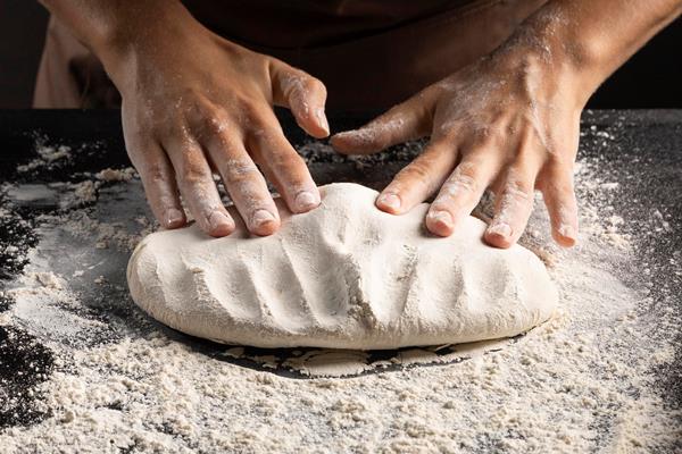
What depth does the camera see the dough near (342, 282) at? 103.0 cm
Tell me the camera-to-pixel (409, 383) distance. 99.0 cm
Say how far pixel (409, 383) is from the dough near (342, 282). 8.9 cm
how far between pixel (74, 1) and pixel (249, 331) 38.1 cm
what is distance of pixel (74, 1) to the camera 124.1 cm
